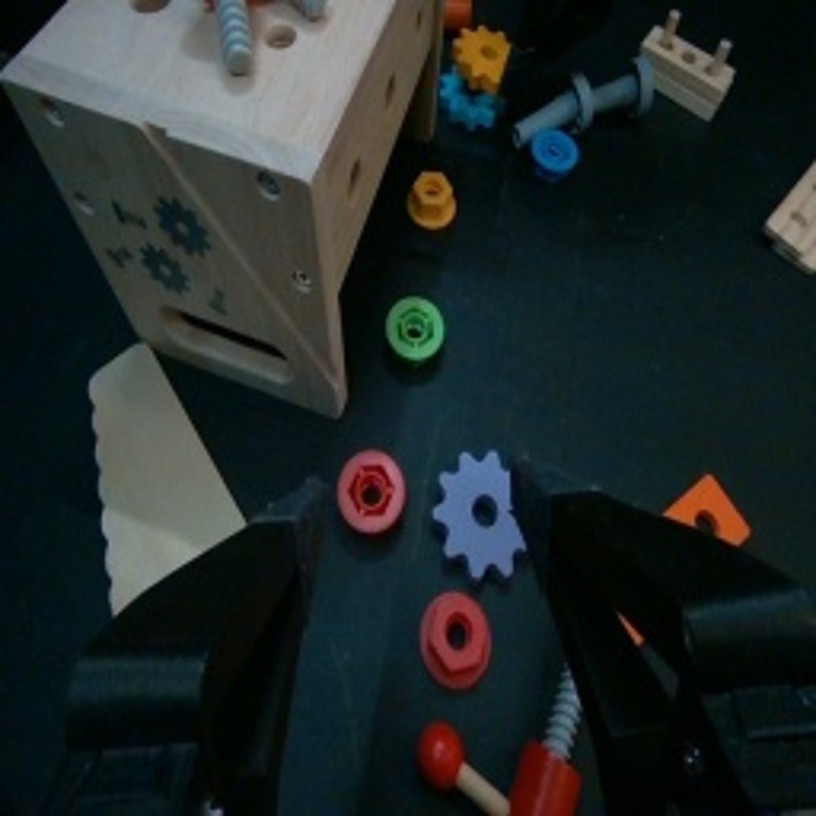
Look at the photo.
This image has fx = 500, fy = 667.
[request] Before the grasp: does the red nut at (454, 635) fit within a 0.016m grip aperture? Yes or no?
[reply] No.
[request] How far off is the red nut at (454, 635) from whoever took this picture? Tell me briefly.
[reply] Estimated at 0.220m.
